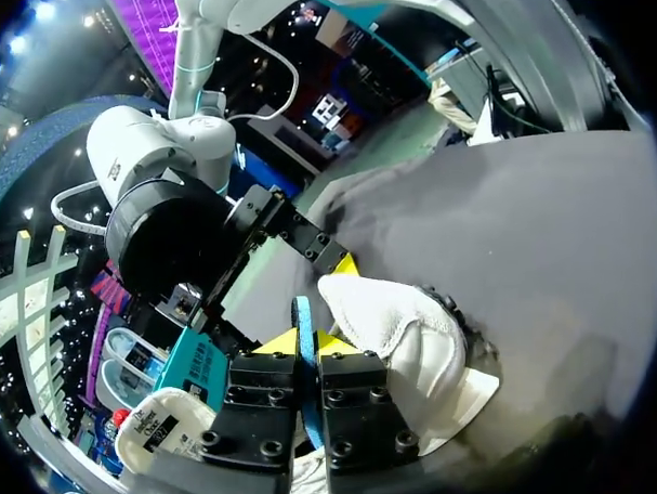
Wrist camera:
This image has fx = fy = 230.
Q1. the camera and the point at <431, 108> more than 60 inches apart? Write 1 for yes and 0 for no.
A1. 1

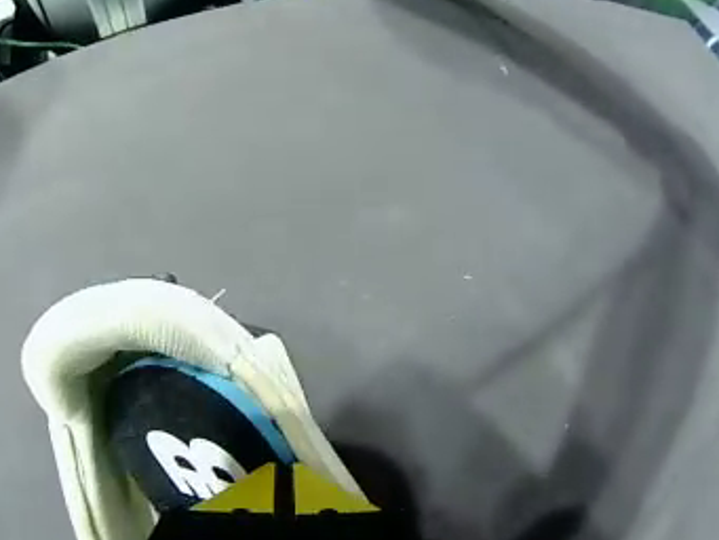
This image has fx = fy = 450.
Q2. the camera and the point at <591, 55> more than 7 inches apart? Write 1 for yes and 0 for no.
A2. 1

